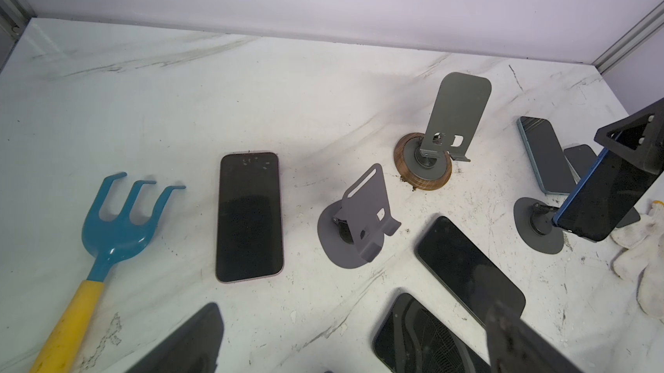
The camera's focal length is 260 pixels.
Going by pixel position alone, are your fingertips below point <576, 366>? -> No.
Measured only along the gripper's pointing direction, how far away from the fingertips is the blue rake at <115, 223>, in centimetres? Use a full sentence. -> To be level with the blue rake at <115, 223>, the gripper must still advance 15.4 cm.
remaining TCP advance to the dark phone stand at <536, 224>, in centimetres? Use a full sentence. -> For the fingertips to be even with the dark phone stand at <536, 224>, the arm must advance 25.6 cm.
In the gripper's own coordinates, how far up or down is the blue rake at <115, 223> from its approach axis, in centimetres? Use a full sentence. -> The up/down offset of the blue rake at <115, 223> from the tool axis, in gripper coordinates, is 7.9 cm down.
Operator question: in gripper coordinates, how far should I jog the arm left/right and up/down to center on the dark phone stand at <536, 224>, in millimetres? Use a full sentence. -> In the gripper frame, pointing the fingers straight at the dark phone stand at <536, 224> calls for a shift of 270 mm right and 160 mm down.
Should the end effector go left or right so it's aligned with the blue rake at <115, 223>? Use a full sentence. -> With respect to the fingers, the blue rake at <115, 223> is located on the left.
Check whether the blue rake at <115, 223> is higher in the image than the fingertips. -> Yes.
